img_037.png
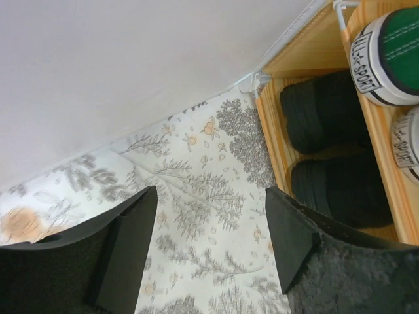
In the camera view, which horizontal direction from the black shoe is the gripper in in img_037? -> Left.
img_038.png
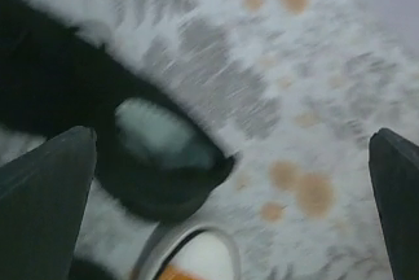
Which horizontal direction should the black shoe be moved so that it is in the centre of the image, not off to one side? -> Right.
